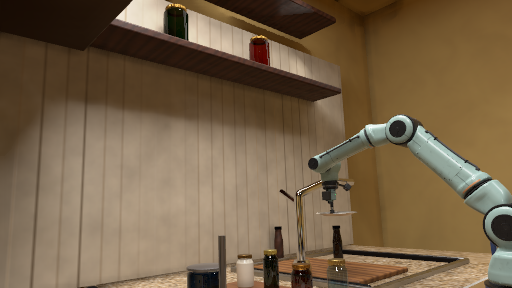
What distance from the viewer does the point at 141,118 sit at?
1727 millimetres

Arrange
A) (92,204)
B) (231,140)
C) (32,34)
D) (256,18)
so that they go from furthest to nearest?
(256,18) → (231,140) → (92,204) → (32,34)

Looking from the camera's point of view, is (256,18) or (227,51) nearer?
(227,51)

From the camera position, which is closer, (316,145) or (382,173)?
(316,145)

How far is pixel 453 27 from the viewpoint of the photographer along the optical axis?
291.6 cm

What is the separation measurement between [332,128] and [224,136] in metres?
1.00

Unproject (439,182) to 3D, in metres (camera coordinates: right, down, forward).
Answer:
(1.432, 0.301, 2.894)

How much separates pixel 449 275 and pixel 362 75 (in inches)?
88.11

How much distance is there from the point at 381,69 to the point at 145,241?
260.5 centimetres

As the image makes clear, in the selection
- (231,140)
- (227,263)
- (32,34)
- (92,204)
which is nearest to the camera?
(32,34)

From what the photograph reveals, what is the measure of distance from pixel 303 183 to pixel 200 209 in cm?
80.7

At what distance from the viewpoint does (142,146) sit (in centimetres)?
171.0

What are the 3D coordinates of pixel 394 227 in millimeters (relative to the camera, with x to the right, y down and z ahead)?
(1172, 706, 3137)

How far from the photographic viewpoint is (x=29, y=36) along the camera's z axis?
140.2 centimetres

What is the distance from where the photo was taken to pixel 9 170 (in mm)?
1352

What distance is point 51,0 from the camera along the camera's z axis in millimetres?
1171

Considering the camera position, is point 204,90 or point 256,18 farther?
point 256,18

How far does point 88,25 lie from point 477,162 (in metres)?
2.67

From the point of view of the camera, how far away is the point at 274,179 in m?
2.24

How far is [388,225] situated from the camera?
10.428 ft

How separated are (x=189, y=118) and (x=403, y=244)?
7.123 feet

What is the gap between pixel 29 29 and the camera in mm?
1349

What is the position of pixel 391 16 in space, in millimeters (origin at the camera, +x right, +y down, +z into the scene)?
(1216, -1144, 3328)
